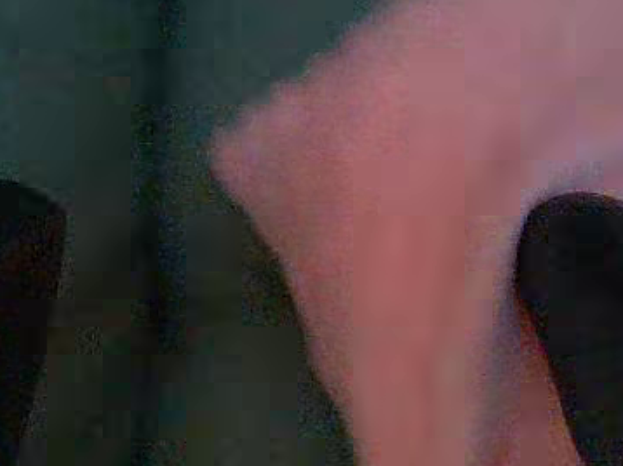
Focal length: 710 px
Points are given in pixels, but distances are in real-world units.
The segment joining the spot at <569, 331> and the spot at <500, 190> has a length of 25 mm.
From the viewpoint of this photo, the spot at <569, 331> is 88 mm away.
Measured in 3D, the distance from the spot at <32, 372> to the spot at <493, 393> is 60 mm.
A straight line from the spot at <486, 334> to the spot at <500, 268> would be 9 mm long.
